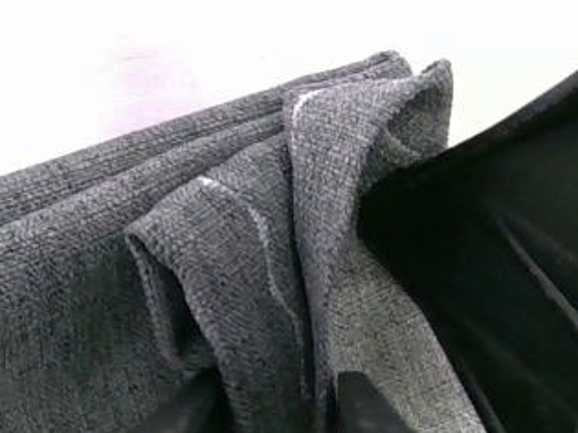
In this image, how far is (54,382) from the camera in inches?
5.38

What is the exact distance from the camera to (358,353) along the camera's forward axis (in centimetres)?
16.5

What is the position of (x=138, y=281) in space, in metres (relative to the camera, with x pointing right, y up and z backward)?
(-0.030, -0.013, -0.145)

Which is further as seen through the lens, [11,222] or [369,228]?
[369,228]

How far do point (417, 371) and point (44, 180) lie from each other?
0.316 feet

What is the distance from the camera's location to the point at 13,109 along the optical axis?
0.133m

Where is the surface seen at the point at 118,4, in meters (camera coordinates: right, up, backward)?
(-0.032, 0.040, -0.142)

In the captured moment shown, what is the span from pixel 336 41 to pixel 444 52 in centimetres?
3.2

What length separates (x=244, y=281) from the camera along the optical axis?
140 millimetres

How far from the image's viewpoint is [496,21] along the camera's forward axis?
0.619 feet

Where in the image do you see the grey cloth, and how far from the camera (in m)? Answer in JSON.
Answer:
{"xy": [270, 277], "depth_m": 0.145}

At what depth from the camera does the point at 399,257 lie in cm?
14.9

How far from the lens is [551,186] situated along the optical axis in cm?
11.1

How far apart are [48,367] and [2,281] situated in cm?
2.0

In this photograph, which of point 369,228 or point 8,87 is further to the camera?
point 369,228

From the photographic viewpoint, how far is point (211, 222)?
13.8cm
